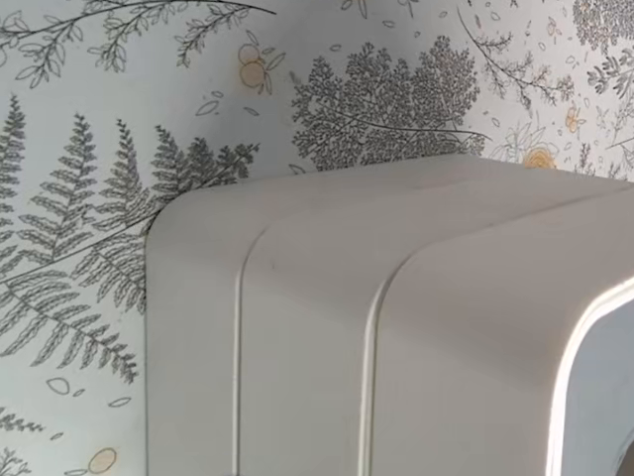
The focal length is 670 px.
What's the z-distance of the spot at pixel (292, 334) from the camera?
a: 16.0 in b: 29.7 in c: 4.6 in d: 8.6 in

d: 8.6 in

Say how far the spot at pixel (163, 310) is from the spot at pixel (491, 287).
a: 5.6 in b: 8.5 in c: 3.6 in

a: 5.6 in

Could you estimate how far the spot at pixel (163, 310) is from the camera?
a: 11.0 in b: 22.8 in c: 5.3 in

a: 11.0 in

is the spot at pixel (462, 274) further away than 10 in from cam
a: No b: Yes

a: No

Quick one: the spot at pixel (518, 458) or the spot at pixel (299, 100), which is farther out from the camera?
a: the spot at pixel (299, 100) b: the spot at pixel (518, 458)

a: the spot at pixel (299, 100)

